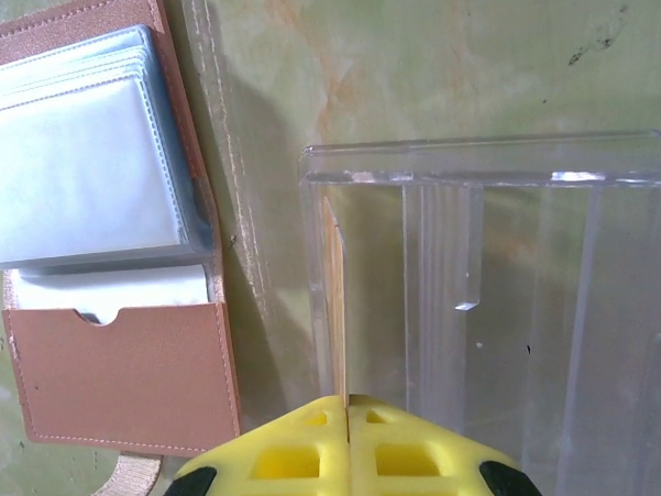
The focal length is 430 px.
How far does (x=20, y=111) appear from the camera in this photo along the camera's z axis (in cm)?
14.2

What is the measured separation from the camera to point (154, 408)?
6.34 inches

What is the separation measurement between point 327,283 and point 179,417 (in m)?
0.08

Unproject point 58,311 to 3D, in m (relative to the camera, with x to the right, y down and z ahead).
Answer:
(-0.105, 0.025, 0.166)

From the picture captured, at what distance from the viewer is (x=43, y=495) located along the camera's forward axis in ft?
0.76

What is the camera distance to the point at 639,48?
0.325ft

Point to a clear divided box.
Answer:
(514, 304)

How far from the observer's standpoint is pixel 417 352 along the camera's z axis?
138 mm

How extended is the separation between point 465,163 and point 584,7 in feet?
0.15

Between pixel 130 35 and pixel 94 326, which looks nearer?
pixel 130 35

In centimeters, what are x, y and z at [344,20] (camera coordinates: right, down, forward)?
(0.4, -6.2, 11.7)

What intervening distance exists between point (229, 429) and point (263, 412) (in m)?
0.02

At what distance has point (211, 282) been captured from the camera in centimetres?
14.6

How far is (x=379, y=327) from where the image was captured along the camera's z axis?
0.14 meters

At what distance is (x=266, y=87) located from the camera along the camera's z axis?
0.13 metres

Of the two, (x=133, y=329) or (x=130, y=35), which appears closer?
(x=130, y=35)

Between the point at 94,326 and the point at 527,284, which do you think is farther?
the point at 94,326
